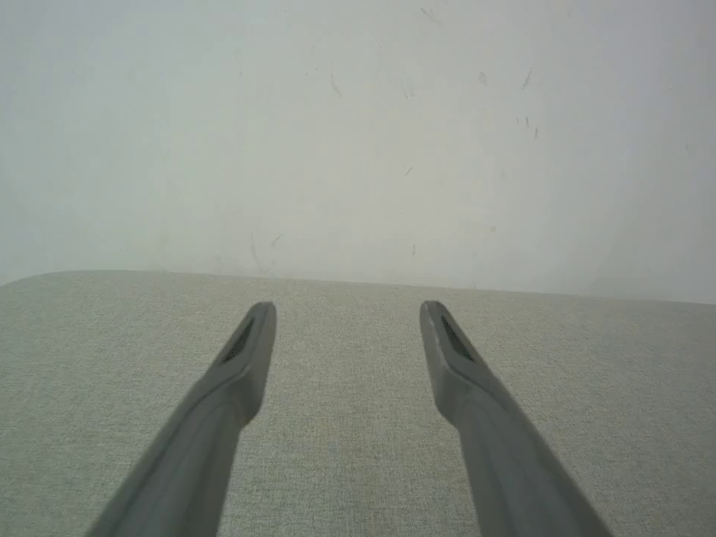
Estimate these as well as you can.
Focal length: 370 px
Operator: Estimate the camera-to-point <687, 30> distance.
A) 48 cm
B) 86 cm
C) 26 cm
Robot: A
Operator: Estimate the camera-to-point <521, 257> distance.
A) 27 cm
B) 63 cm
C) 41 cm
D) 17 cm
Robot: B
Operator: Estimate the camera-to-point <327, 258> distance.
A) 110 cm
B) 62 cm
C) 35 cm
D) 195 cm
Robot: B
